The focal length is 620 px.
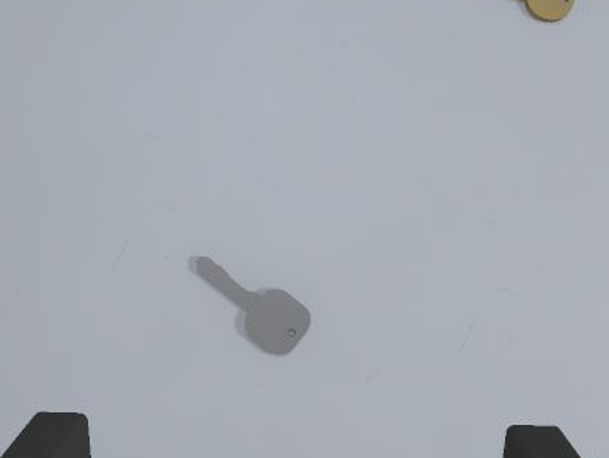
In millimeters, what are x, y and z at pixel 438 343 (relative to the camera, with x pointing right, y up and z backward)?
(61, -53, -280)

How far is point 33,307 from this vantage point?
268mm

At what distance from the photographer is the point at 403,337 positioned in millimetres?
279

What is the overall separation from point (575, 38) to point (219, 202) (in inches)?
7.30

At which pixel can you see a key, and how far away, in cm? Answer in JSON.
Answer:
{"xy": [263, 310], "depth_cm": 27.2}

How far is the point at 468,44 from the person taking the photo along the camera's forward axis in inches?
11.62

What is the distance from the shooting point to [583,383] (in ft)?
0.93

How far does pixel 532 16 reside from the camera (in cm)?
29.9

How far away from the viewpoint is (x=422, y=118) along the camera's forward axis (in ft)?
0.95

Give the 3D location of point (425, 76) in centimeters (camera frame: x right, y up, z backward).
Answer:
(5.6, 7.1, -29.2)

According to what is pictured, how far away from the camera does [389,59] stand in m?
0.29

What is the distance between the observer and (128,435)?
0.872 ft
